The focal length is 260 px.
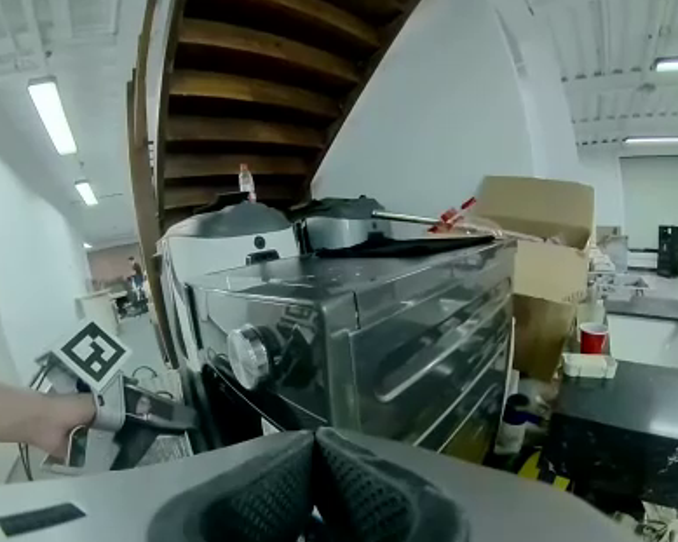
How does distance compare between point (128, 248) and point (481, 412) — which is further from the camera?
point (128, 248)

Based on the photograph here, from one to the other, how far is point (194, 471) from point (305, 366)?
0.434 ft

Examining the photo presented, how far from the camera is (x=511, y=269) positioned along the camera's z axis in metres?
0.476

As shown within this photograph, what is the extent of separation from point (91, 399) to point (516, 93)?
70.82 inches

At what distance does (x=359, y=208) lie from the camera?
1451mm

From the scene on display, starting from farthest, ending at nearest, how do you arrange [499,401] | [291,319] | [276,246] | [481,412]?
[276,246], [499,401], [481,412], [291,319]

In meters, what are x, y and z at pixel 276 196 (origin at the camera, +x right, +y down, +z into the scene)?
(-0.537, -0.658, 2.222)

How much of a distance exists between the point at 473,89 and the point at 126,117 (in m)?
2.254

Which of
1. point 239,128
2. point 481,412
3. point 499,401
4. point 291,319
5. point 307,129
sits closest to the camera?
point 291,319

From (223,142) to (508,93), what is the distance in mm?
1631

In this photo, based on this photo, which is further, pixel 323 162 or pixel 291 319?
pixel 323 162

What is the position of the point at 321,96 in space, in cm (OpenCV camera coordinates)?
(-10.4, -121.8, 168.1)

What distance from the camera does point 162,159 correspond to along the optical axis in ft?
4.356

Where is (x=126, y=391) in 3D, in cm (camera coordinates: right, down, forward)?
(-22.0, 12.1, 20.5)

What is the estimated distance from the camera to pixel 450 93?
4.297ft

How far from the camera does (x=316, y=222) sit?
1.439 m

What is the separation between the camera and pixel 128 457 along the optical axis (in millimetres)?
185

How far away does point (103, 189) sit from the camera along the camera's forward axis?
3272 mm

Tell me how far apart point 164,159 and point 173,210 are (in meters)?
0.459

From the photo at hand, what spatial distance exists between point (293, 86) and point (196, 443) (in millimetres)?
1899

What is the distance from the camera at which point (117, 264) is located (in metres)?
3.372

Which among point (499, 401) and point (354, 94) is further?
point (354, 94)

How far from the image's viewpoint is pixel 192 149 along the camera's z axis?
1.469m
